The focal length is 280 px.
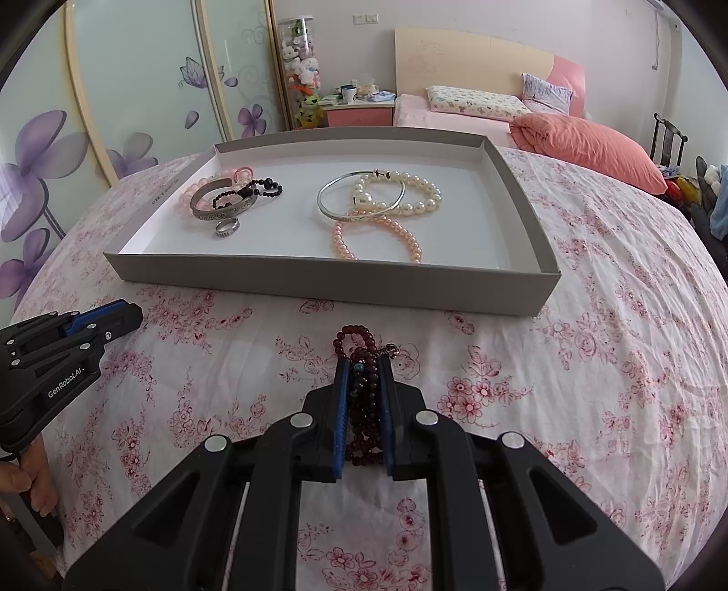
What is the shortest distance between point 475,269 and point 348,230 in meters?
0.102

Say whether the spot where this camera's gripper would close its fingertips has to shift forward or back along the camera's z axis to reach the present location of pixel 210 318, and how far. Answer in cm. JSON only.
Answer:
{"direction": "forward", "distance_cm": 2.4}

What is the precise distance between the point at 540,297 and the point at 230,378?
0.537 feet

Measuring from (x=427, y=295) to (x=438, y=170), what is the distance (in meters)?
0.167

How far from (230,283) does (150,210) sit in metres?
0.162

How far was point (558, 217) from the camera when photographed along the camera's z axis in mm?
201

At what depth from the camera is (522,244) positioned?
0.158 m

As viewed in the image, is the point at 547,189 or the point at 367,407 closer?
the point at 367,407

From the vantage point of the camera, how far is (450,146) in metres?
0.252

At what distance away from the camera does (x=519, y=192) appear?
16.8 cm

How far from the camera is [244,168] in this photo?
255mm

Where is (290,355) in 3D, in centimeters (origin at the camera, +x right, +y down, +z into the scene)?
(-3.7, 3.0, 13.6)

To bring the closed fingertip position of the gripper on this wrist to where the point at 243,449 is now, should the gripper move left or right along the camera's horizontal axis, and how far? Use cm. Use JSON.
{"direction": "left", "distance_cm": 3.6}

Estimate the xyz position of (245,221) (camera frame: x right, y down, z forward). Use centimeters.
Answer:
(-9.8, -6.1, 21.3)

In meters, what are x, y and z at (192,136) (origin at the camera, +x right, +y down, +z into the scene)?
(-0.825, -0.765, 1.007)

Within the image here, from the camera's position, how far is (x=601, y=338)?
124 mm

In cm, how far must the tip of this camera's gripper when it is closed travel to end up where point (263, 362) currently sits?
5.2

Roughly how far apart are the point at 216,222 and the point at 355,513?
0.236 metres

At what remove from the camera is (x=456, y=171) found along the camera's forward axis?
0.245 meters

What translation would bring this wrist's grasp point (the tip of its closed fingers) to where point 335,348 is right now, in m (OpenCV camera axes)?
(-0.015, -0.011, 0.006)

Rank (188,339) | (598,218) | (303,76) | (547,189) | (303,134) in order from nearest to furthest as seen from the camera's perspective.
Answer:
(188,339) → (598,218) → (547,189) → (303,134) → (303,76)

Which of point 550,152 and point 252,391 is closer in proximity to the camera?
point 252,391

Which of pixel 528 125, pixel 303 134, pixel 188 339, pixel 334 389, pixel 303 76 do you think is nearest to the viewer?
pixel 334 389

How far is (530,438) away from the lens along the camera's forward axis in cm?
9.8

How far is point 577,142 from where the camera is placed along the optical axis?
69.5cm
